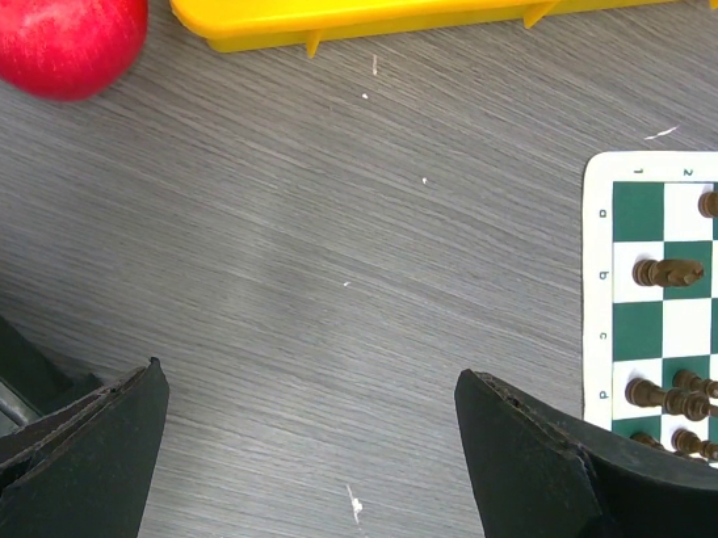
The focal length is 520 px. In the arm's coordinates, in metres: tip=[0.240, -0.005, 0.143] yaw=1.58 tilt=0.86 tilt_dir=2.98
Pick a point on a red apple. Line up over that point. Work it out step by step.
Red apple: pixel (46, 43)
Going straight down, the gripper lands at: (268, 343)
Offset right in the picture ≈ -0.090 m
Offset up in the picture ≈ 0.120 m
Picture right, in the arm's axes = (cos(yaw), sin(yaw)) = (cos(1.58), sin(1.58)) = (-0.009, 1.000)
Picture up, in the arm's axes = (-sin(yaw), cos(yaw)) = (-1.000, -0.009)
Move = offset right * picture right + offset up * picture up = -0.090 * (-0.009, 1.000) + 0.120 * (-1.000, -0.009) = (-0.119, -0.091) m
Target = tip + move = (0.240, -0.005) + (-0.119, -0.091) = (0.121, -0.096) m
Distance to move = sqrt((-0.119)^2 + (-0.091)^2) = 0.150 m
Lined up to begin with (within 0.02 m)? 0.150 >= 0.02, so no
